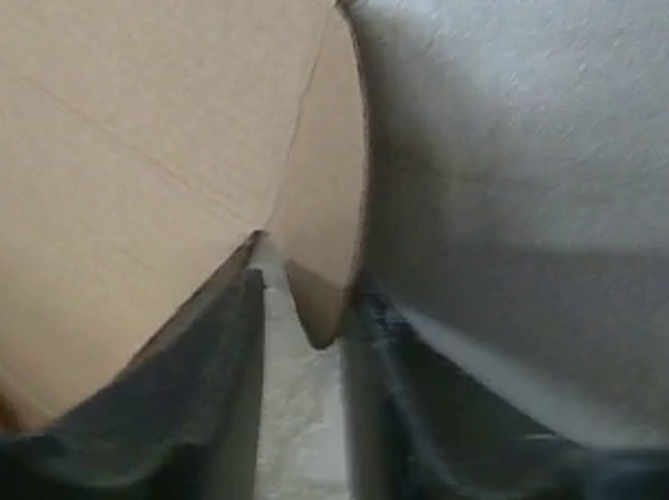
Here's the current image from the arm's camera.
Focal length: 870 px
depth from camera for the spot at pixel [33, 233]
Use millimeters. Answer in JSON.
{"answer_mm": 204}
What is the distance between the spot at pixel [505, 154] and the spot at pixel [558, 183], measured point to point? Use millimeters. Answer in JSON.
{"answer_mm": 9}
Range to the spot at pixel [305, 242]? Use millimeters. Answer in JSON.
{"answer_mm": 158}
